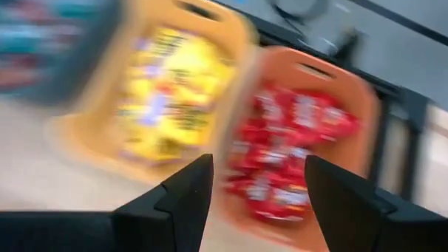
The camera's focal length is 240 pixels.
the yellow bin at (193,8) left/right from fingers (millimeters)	left: 65
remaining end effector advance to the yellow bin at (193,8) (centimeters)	22
